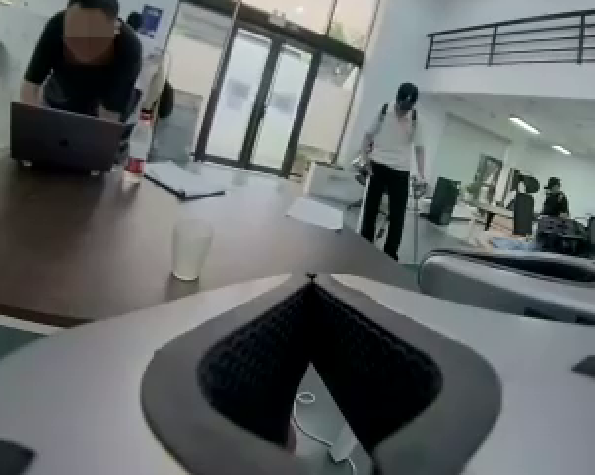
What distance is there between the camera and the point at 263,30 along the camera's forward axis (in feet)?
12.547

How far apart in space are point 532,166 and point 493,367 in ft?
21.767

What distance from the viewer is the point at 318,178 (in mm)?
4248

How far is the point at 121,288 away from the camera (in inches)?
19.58

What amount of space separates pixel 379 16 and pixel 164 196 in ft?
17.273

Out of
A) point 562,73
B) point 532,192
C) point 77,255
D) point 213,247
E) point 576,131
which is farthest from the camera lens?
point 576,131

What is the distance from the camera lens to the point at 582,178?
157.25 inches

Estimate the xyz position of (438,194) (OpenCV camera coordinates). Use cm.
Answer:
(282.8, -74.8, 566.8)

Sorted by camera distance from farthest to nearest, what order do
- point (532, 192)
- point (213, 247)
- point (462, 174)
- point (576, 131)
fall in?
point (462, 174), point (576, 131), point (532, 192), point (213, 247)

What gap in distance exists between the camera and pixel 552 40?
2763 millimetres

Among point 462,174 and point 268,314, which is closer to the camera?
point 268,314

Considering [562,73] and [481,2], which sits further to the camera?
[481,2]

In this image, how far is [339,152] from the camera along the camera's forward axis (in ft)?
16.774

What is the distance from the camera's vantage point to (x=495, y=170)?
17.933ft

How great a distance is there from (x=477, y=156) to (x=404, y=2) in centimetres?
357.7

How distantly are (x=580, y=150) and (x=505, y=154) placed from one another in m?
1.605

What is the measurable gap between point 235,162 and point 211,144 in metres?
0.494

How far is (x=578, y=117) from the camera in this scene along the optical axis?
3260 mm

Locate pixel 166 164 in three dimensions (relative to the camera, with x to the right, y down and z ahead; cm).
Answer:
(-55.2, -27.9, 117.3)

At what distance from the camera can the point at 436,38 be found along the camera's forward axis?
14.429 ft

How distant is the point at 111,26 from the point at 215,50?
3725mm

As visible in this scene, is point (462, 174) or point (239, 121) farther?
point (462, 174)

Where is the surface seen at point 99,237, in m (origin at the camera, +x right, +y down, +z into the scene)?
(-0.423, 0.024, 0.600)
